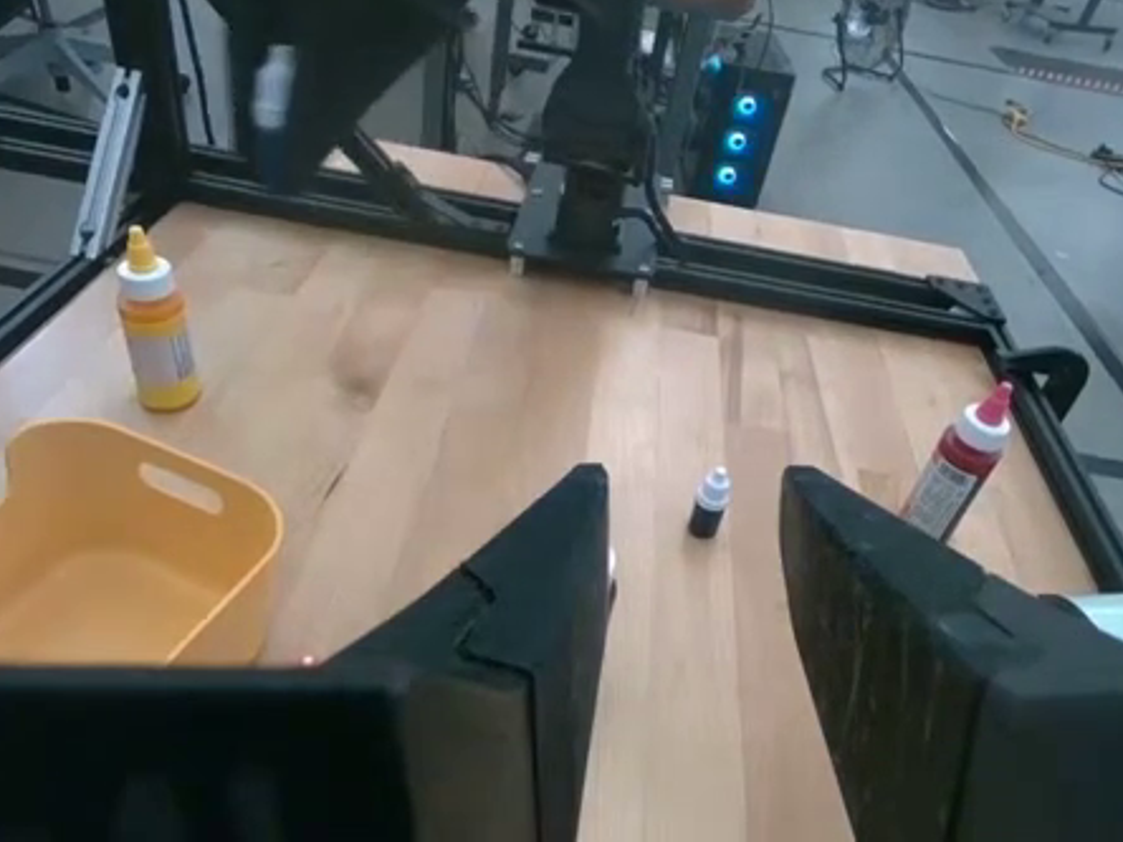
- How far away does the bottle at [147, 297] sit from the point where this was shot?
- 45.9 centimeters
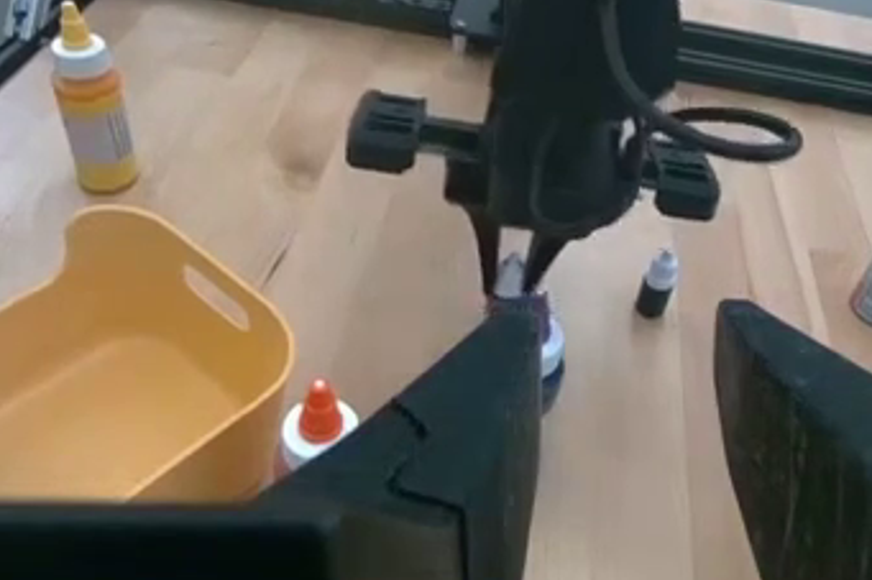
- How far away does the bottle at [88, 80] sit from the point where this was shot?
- 45.6 centimeters
